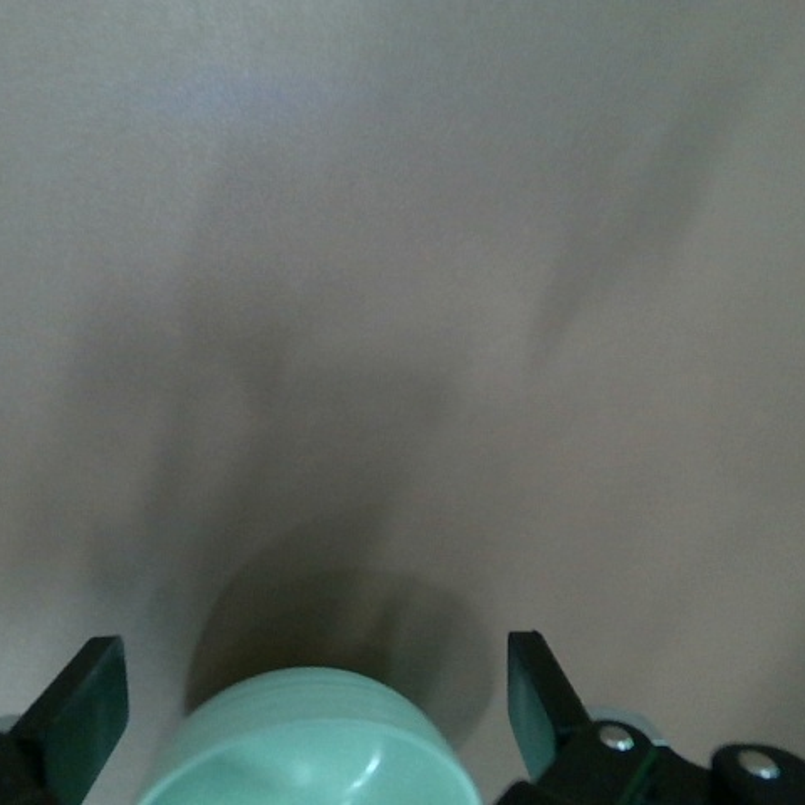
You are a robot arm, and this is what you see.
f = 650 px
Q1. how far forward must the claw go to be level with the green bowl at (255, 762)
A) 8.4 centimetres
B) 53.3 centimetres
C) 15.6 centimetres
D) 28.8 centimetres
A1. A

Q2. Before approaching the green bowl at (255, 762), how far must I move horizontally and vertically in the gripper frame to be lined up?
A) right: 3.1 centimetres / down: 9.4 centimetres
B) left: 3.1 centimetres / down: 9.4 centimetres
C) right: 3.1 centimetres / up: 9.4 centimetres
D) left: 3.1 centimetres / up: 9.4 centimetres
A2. B

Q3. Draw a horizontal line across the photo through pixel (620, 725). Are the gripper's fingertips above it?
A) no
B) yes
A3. B

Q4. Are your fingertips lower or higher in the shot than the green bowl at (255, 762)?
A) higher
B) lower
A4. A

